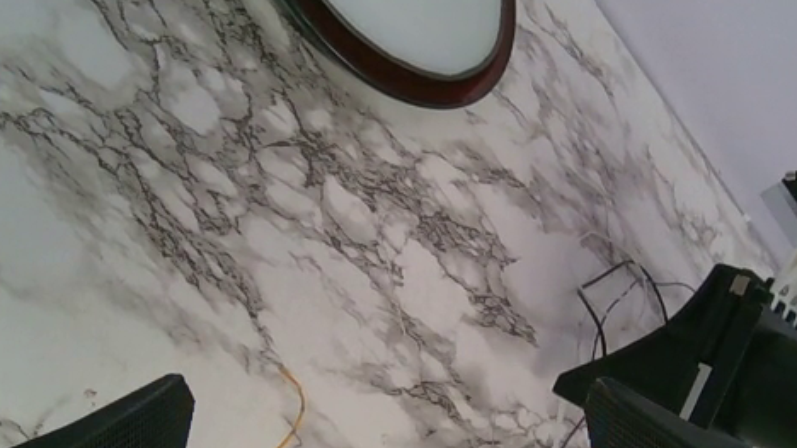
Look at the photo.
Prompt: In image terms, is the round brown-rimmed dish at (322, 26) left of the end effector? Yes or no?
Response: Yes

Prompt: Along the tool's pointing axis, how far past the tip is the round brown-rimmed dish?
Response: 21.4 centimetres

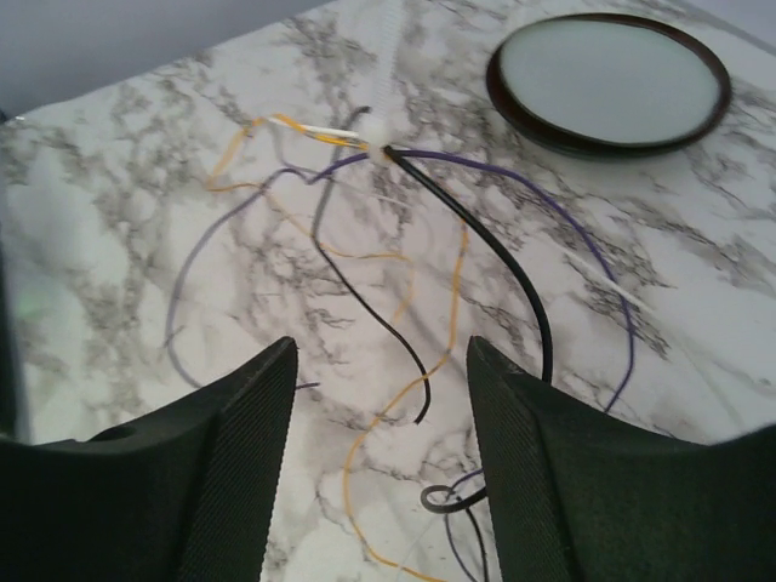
Prompt: In image terms, is the round dark-rimmed dish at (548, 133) left of the end effector? Yes or no?
Response: No

Prompt: Along the tool's pointing axis, how far past the tip is the round dark-rimmed dish?
Response: 26.5 centimetres

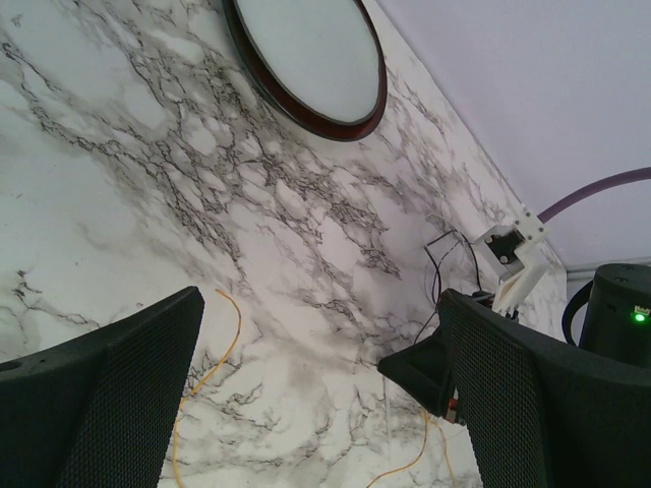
Prompt: Along the tool's pointing axis, how far past the tip is the round brown-rimmed dish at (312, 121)?
Response: 22.0 centimetres

